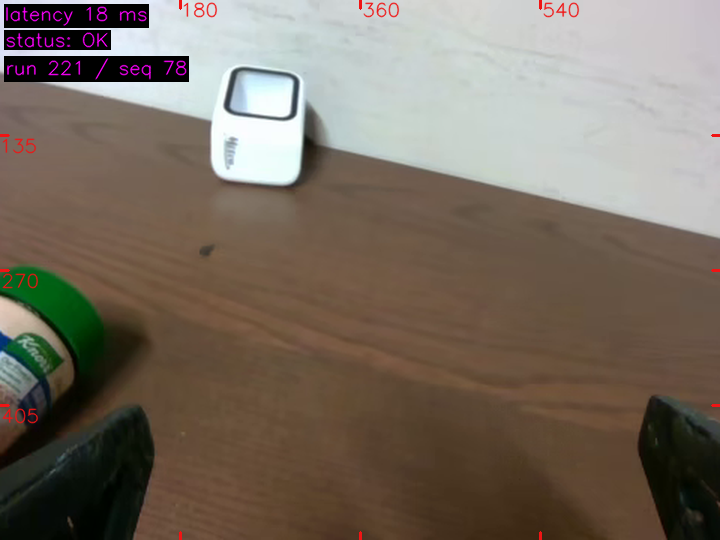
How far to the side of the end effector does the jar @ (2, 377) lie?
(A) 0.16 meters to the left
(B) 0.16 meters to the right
(A)
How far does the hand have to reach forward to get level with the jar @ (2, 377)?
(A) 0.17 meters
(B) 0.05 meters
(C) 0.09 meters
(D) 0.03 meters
(C)
